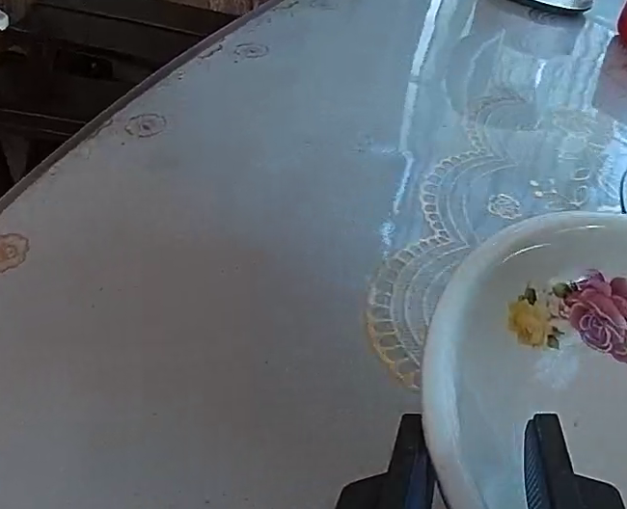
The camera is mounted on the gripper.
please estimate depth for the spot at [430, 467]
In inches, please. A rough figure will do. About 4 in
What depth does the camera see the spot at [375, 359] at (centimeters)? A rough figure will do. About 24 cm
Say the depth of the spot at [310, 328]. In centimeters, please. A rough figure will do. About 25 cm
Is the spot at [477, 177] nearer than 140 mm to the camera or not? No
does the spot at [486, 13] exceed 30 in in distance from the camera No
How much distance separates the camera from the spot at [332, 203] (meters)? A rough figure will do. About 0.31 m
